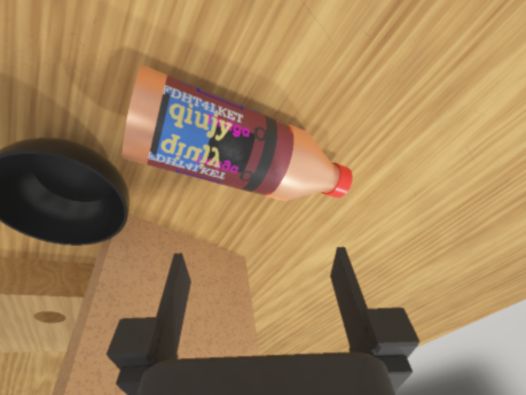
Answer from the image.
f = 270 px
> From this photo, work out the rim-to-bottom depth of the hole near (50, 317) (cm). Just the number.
1.2
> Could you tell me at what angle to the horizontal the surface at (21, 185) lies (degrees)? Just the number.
54
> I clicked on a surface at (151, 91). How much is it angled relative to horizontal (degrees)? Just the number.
59
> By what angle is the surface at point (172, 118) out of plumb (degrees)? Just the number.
54
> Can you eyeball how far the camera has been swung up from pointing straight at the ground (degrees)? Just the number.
43
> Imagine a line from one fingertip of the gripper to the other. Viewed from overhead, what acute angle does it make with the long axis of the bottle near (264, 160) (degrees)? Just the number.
27
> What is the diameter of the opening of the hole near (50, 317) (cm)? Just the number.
3.1
